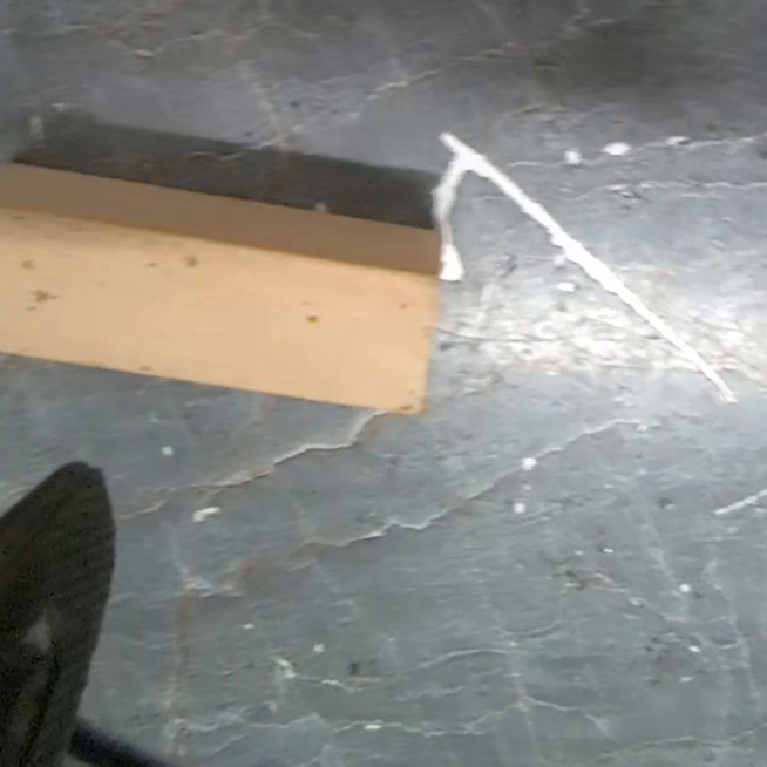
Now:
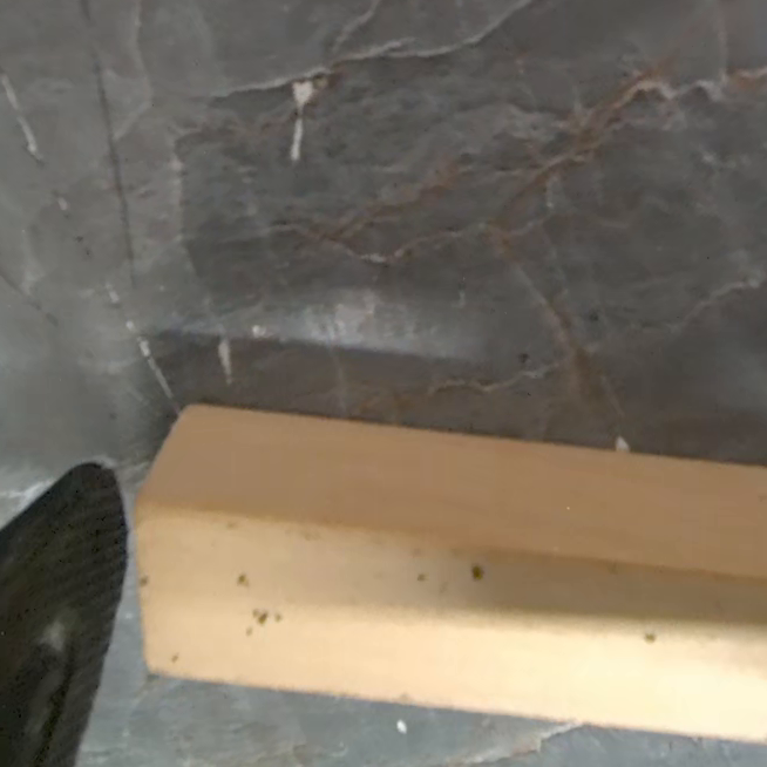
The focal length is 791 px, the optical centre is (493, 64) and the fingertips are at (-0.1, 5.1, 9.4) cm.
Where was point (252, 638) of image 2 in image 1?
[34, 314]
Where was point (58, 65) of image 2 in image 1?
out of view
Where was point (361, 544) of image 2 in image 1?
[111, 236]
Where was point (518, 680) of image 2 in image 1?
[225, 354]
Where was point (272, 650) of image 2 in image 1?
[48, 324]
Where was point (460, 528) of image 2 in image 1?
[181, 229]
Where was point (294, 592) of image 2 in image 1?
[63, 275]
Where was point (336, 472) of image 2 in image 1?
[102, 196]
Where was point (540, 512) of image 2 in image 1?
[245, 232]
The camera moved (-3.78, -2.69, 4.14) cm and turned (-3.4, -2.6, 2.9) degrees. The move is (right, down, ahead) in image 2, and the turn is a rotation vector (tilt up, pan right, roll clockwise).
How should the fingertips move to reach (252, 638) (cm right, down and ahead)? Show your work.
In image 1: (34, 314)
Lens distortion: small
With the camera's turn undone = (34, 314) rotated by (3.4, 2.6, -2.9) degrees = (100, 279)
Disparity in y = 279 − 638 = -359 px
Pixels from centre = 279 − 64 = 215 px
Depth = (focal length × move down − pixels from centre × move ahead) / disparity = (791 × (-2.69) − 215 × 4.14) / (-359) = (-2127.79 − 890.1) / (-359) = -3017.89 / (-359) = 8.4 cm
Right of the camera ≈ -2.6 cm
Down from the camera ≈ 5.7 cm
From the fingertips = (right, down, depth) − fingertips = (-2.6, 5.7, 8.4) − (-0.1, 5.1, 9.4) = (-2.5, 0.6, -1.0) cm
Would closing now pinch that exact spot? maybe
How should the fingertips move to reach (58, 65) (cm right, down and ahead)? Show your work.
In image 1: out of view, so can't triangulate
Estimated depth ≈ 8.3 cm
Right of the camera = (x − centre x) × depth / focal length = (58 − 493) × 8.3 / 791 = -4.6 cm
Down from the camera = (y − centre y) × depth / focal length = (65 − 64) × 8.3 / 791 = 0.0 cm
From the fingertips = (right, down, depth) − fingertips = (-4.6, 0.0, 8.3) − (-0.1, 5.1, 9.4) = (-4.5, -5.1, -1.1) cm
Would closing now pinch that exact spot? no
